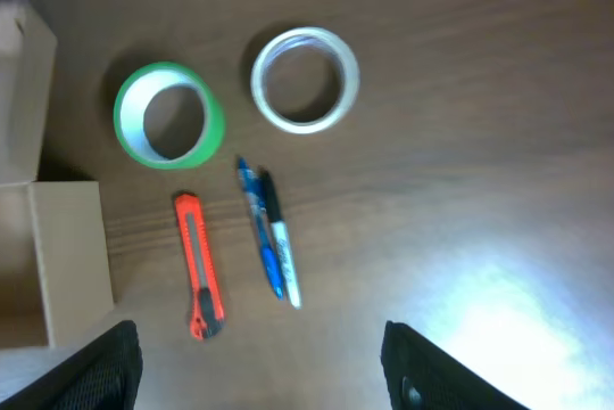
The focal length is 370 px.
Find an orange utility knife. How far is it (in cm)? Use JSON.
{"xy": [207, 311], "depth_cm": 37.3}
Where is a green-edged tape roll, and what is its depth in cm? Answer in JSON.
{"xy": [162, 75], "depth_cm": 33.0}
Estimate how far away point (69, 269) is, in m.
0.324
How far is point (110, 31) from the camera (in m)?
0.368
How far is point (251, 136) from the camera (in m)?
0.366
